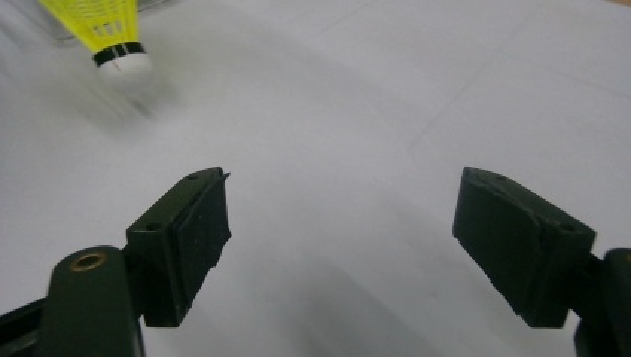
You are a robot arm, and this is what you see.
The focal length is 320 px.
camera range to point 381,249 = 144 mm
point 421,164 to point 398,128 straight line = 29 mm
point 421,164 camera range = 174 mm
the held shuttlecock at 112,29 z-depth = 165 mm
